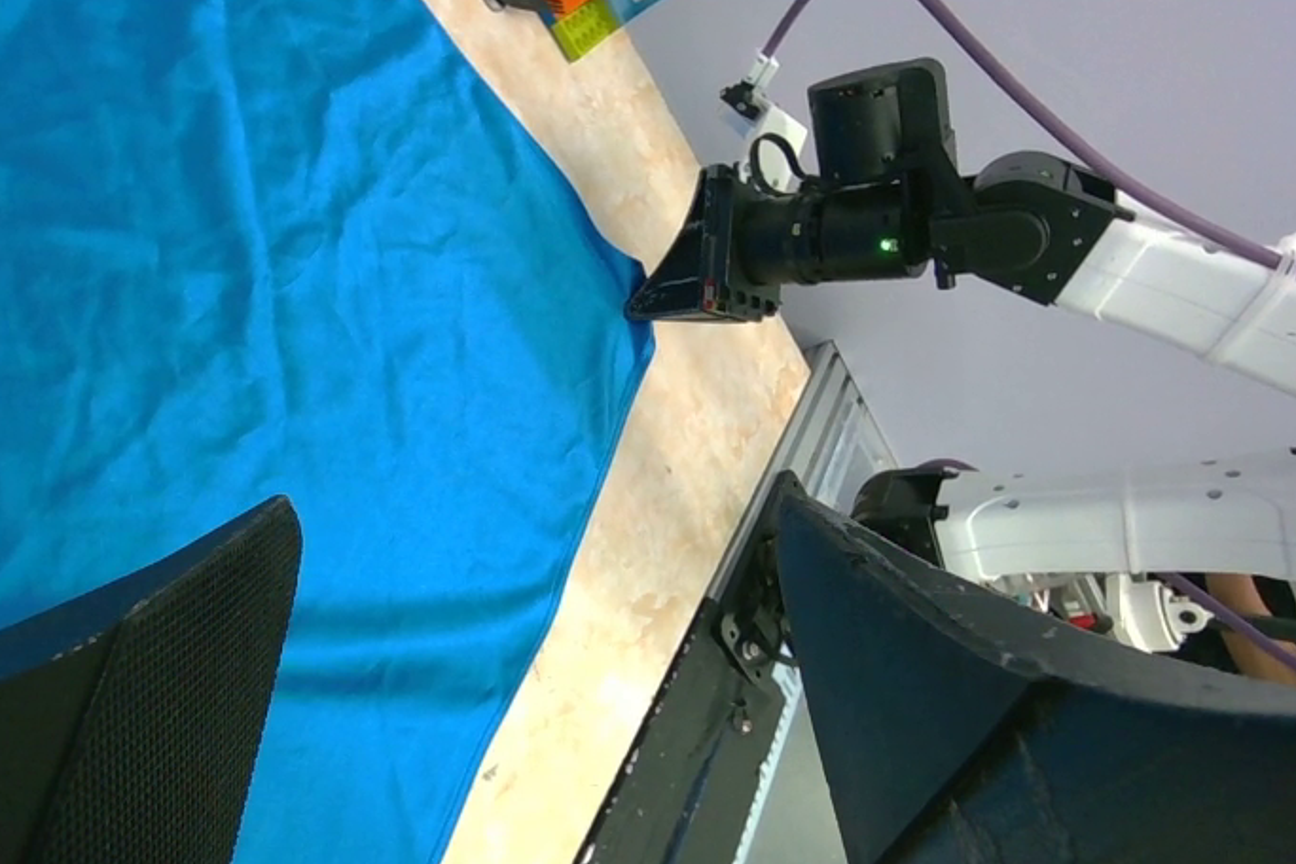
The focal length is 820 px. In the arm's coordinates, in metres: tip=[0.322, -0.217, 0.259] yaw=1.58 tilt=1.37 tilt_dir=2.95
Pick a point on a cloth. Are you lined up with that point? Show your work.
Cloth: at (171, 264)
Spot straight below the gripper: (113, 650)
Gap right in the image ≈ -0.010 m (measured in the arm's xy plane; from this camera angle, the point appears right of the landing spot)
Gap up in the image ≈ 0.166 m
Image right, in the arm's axes = (cos(yaw), sin(yaw)) = (cos(1.58), sin(1.58)) = (-0.009, 1.000)
Image up, in the arm's axes = (-sin(yaw), cos(yaw)) = (-1.000, -0.009)
Move = gap right × image right + gap up × image up = -0.010 × (-0.009, 1.000) + 0.166 × (-1.000, -0.009) = (-0.166, -0.011) m
Target = tip + move = (0.322, -0.217) + (-0.166, -0.011) = (0.156, -0.228) m
Length of the move = √((-0.166)² + (-0.011)²) = 0.166 m
Lined up (within 0.02 m)? 0.166 ≥ 0.02, so no
